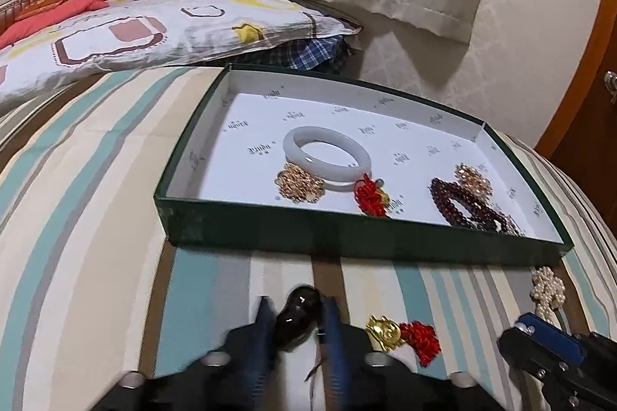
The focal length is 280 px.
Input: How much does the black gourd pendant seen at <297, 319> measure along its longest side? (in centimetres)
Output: About 3.2 cm
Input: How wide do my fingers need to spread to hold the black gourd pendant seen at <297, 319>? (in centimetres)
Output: About 1.5 cm
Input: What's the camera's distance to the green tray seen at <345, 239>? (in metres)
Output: About 0.144 m
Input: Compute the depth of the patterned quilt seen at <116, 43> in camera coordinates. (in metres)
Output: About 0.379 m
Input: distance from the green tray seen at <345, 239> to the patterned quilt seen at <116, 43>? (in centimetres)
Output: About 60.7 cm
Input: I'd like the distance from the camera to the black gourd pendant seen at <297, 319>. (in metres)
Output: About 0.117 m
